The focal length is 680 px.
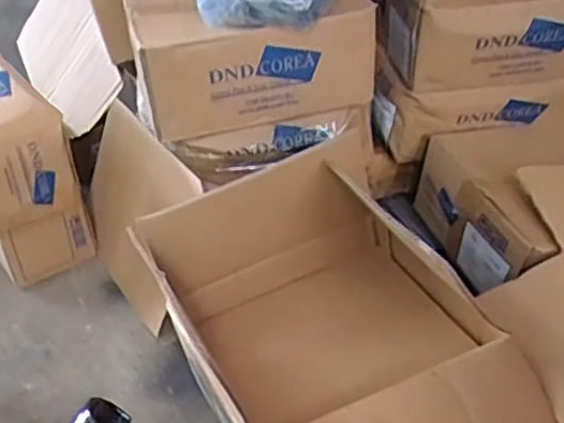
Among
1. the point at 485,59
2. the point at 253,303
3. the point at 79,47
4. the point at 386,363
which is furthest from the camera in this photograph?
the point at 79,47

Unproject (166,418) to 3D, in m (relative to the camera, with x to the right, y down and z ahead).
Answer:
(-0.157, 0.281, 0.913)

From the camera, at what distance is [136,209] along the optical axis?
1.084 m

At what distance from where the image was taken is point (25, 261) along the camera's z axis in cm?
108.5

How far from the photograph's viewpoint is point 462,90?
1029 millimetres

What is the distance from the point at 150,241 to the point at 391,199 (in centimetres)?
50.3

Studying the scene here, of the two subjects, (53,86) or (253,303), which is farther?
(53,86)

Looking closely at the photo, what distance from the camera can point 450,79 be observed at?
101.4cm

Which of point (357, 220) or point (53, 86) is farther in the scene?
point (53, 86)

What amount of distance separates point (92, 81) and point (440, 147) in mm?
652

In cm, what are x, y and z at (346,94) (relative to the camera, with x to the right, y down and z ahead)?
(9.4, -16.9, 100.6)

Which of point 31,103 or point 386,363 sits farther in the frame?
point 31,103

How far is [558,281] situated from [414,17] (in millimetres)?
436

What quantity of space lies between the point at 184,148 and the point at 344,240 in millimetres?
267

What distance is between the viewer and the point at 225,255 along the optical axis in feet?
2.955

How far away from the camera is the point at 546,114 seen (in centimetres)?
110.2

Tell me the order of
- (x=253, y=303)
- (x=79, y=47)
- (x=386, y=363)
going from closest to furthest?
(x=386, y=363) < (x=253, y=303) < (x=79, y=47)

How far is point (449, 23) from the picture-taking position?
983mm

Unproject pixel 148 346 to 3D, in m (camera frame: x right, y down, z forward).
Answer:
(-0.201, 0.203, 1.016)

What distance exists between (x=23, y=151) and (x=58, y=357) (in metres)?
0.307

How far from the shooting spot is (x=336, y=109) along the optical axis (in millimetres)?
1012

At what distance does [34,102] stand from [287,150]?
1.251 feet

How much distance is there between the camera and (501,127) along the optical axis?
3.608 ft
